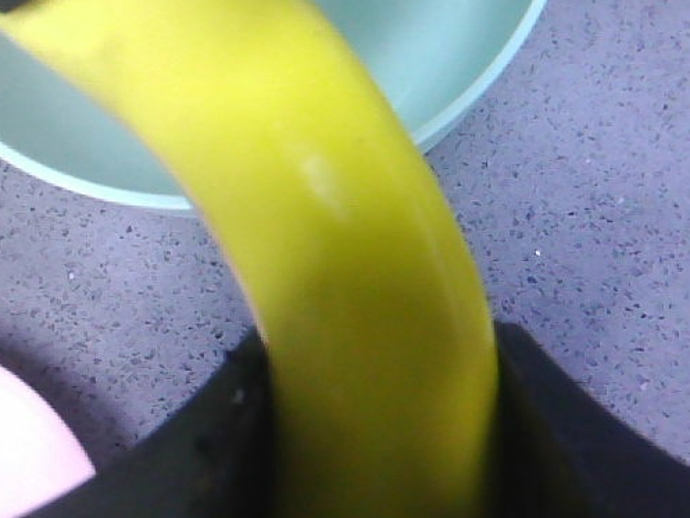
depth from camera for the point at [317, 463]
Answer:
~8.9 cm
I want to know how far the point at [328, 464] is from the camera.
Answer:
~8.8 cm
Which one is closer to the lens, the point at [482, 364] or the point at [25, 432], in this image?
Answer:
the point at [482, 364]
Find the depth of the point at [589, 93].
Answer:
~27.1 cm
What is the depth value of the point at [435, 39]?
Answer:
~25.0 cm
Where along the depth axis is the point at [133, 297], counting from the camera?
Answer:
~26.0 cm
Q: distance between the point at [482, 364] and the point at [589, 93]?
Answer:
~21.4 cm
